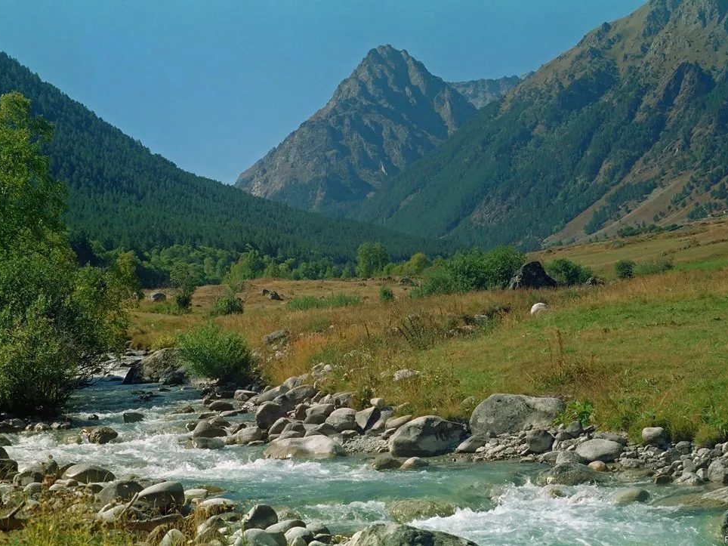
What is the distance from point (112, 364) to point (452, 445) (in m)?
25.5

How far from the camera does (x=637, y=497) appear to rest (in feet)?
35.0

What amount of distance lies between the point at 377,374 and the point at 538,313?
10.3 meters

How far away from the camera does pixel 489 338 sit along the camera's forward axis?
2385cm

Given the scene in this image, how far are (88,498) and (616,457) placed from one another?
30.5 ft

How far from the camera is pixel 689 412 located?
43.4ft

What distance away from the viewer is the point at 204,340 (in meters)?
27.4

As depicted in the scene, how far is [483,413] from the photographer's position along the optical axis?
1539 centimetres

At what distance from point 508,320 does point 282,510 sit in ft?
57.3

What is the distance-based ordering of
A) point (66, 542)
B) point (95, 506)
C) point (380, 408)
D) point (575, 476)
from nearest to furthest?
point (66, 542), point (95, 506), point (575, 476), point (380, 408)

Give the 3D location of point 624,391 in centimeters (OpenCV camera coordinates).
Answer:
(580, 264, 1501)

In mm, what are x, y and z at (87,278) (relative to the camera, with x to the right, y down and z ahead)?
(-11271, 218, 27159)

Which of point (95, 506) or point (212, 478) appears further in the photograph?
point (212, 478)

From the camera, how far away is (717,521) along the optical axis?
941 centimetres

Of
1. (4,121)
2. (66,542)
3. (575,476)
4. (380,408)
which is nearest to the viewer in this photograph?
(66,542)

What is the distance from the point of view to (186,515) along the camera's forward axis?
10310 mm

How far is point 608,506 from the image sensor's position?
1051cm

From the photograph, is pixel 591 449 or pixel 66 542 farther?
pixel 591 449

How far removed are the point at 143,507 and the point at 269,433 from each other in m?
7.77

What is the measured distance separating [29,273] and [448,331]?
15413mm

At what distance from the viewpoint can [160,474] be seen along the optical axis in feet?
45.3

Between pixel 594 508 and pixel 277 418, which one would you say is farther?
pixel 277 418

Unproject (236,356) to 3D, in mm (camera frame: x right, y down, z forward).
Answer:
(-5253, 3463, 27608)
